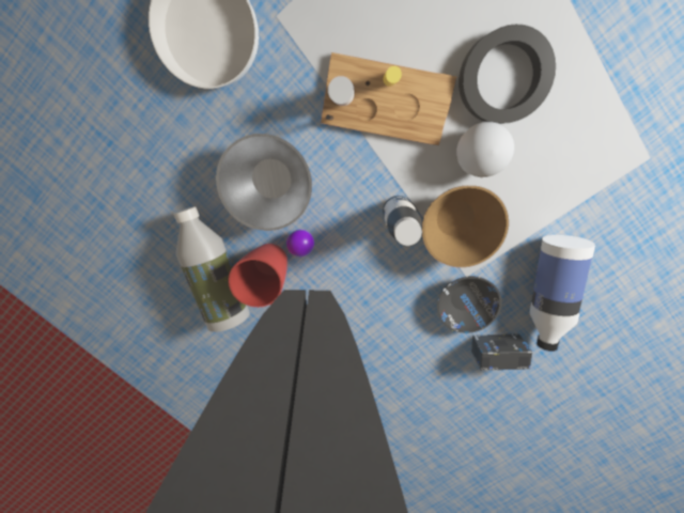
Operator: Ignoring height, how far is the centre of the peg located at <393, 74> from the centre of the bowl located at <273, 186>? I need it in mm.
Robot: about 205 millimetres
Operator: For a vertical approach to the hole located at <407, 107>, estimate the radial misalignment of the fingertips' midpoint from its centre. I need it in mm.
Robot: about 110 millimetres
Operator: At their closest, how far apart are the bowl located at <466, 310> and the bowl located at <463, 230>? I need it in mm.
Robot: about 34 millimetres
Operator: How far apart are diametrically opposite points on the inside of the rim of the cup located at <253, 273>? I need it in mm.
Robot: about 66 millimetres
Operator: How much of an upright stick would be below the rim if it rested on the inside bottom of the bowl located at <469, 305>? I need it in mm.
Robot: about 24 millimetres
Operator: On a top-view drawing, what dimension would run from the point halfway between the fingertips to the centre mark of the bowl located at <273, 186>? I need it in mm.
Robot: about 104 millimetres
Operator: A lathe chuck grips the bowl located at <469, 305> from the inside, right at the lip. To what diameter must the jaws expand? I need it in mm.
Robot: about 89 millimetres
